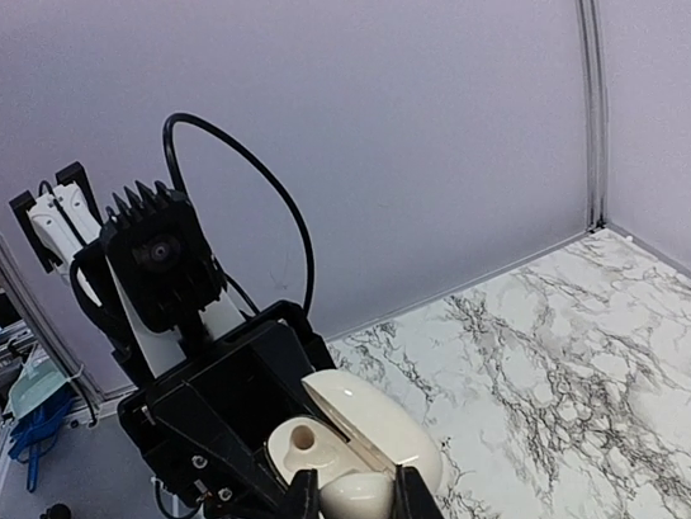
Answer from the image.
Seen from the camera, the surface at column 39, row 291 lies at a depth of 57.1 cm.
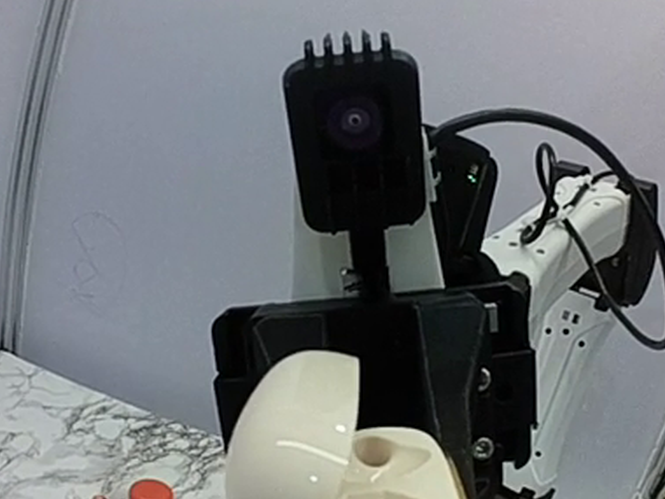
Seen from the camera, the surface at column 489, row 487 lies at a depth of 16.3 cm.
